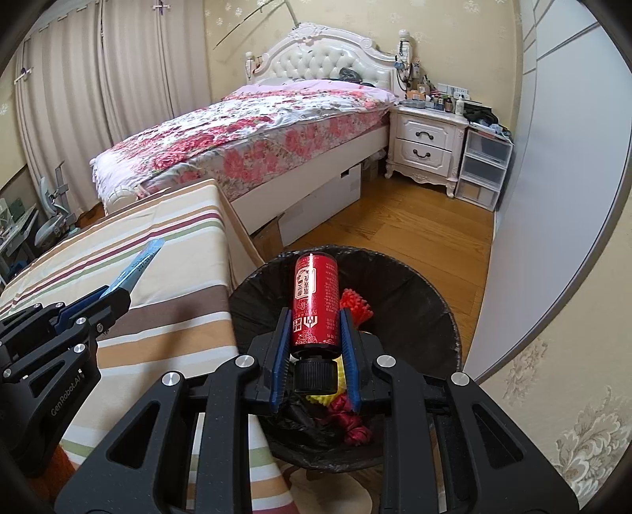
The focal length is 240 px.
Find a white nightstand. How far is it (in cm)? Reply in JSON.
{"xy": [426, 138], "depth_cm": 134.3}
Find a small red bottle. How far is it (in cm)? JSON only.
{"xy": [316, 295], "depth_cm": 11.3}
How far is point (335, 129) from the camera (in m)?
1.050
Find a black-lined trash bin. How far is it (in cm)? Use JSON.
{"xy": [413, 324], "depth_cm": 28.0}
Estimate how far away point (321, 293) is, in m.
0.114
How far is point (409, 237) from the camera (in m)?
1.210
